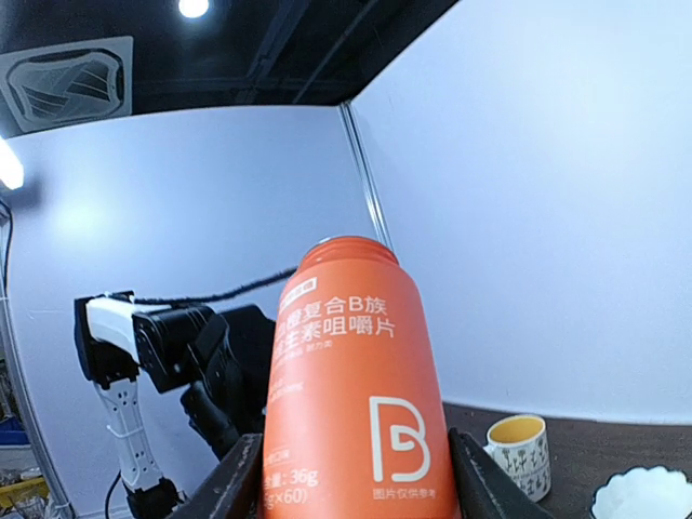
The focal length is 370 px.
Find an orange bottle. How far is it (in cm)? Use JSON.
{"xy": [357, 448], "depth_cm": 6.9}
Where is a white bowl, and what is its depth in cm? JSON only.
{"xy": [630, 497], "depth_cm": 30.6}
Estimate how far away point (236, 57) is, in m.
2.334
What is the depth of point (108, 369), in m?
0.428
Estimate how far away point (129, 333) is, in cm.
33.9
